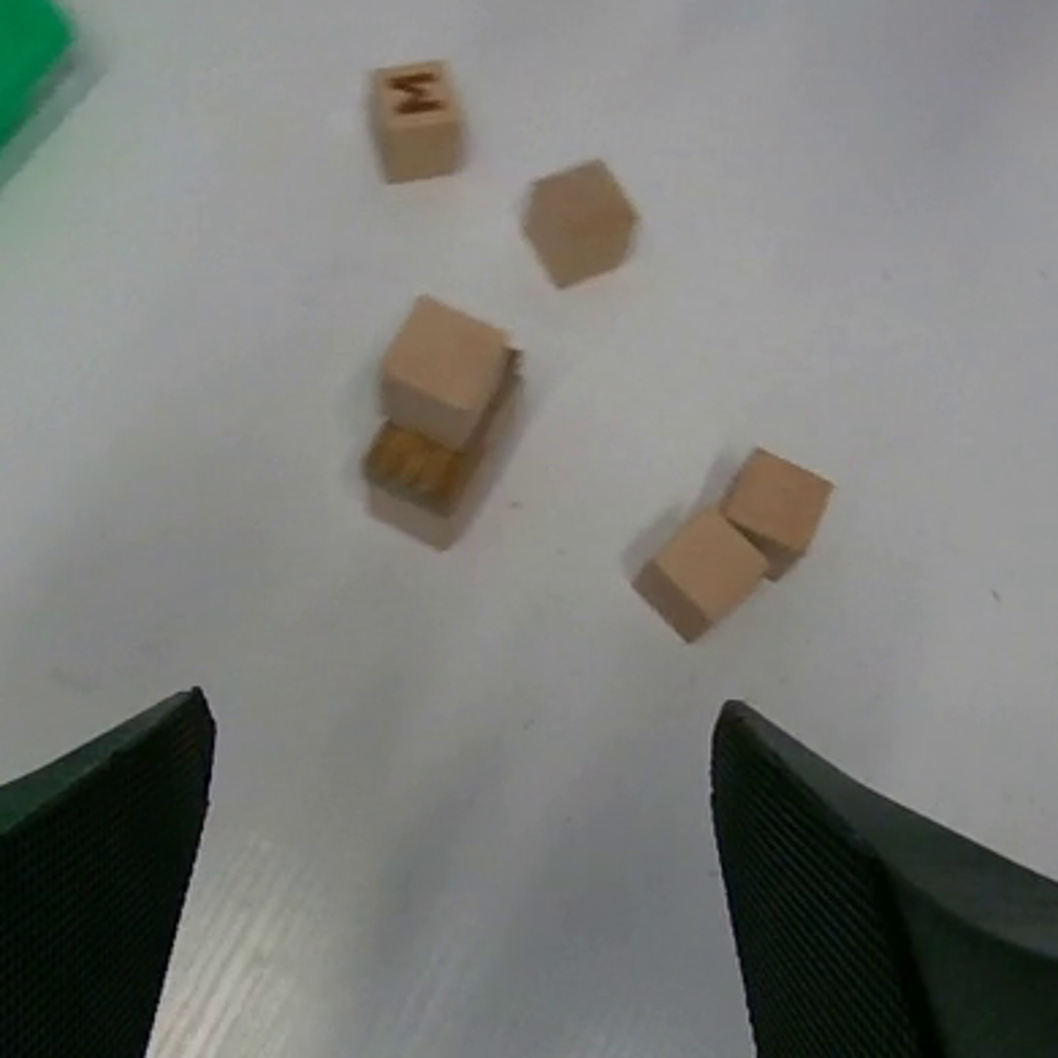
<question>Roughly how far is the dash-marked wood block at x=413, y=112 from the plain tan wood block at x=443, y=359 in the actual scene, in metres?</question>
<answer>0.146 m</answer>
